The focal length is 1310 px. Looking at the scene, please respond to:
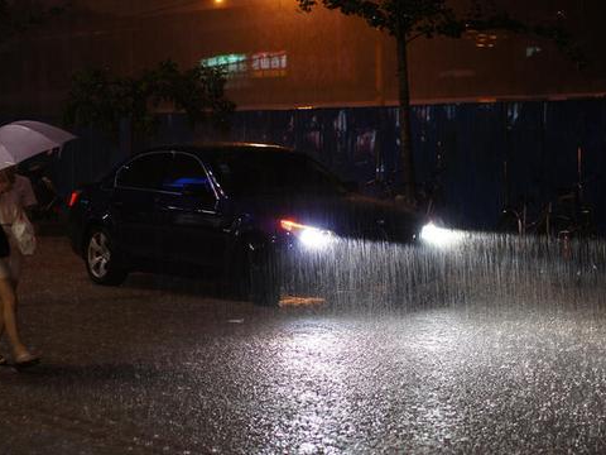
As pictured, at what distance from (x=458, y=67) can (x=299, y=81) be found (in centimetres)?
602

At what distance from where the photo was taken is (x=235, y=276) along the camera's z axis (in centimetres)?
1342

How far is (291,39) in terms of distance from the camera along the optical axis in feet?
136

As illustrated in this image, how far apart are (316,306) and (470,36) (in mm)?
24274

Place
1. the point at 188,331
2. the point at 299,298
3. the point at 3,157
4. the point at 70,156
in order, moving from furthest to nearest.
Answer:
the point at 70,156
the point at 299,298
the point at 188,331
the point at 3,157

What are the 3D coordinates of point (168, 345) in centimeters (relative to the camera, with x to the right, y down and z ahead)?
(-111, 97, 1080)

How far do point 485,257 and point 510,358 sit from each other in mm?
8301

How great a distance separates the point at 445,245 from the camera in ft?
44.8

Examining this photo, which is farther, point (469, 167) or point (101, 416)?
point (469, 167)

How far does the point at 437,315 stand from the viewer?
12.6m

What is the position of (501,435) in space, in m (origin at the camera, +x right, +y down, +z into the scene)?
(1.11, 1.16, 7.39)

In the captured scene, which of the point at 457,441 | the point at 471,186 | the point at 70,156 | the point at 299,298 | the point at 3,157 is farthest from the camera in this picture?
the point at 70,156

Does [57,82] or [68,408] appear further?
[57,82]

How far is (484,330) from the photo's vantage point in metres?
11.5

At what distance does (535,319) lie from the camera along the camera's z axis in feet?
40.1

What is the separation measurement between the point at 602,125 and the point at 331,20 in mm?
20326

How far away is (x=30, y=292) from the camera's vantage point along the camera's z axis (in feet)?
48.1

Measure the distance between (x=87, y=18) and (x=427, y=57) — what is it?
15368 mm

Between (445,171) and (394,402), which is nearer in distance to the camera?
(394,402)

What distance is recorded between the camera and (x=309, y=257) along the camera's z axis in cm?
1296

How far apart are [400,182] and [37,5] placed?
29.9 metres

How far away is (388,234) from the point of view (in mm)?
13350

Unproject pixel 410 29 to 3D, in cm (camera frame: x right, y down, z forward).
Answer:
(172, -314, 2093)
